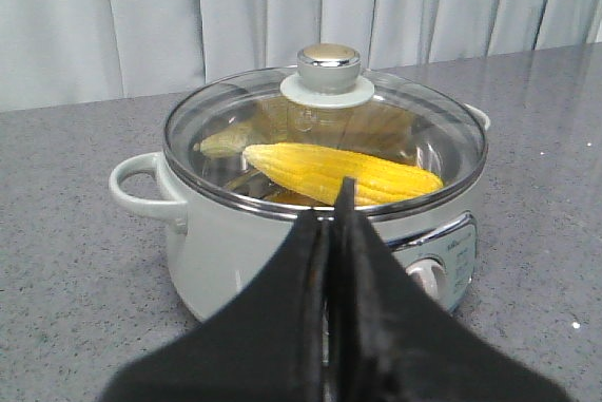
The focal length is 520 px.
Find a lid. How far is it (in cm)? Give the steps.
Location: (324, 107)
Edge pixels: (164, 129), (484, 133)
Size in pixels = sqrt((484 - 164)^2 + (133 - 129)^2) = 320 px
Real size: about 23.2 cm
Depth = focal length * real size / size in pixels = 520 * 23.2 / 320 = 37.7 cm
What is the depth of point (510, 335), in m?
0.393
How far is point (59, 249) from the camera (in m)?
0.460
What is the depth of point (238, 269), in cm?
31.7
